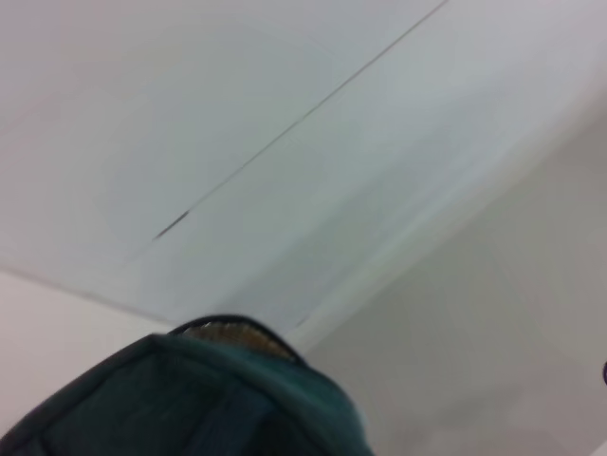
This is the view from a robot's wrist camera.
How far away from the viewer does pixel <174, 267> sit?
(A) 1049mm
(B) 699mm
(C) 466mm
B
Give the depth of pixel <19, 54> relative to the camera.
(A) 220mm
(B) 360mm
B
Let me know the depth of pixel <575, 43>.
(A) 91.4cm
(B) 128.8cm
A
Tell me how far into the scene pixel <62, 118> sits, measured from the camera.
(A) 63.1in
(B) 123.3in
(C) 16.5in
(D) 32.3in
C
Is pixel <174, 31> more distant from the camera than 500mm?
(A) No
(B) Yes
A
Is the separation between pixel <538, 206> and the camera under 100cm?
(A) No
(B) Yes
A
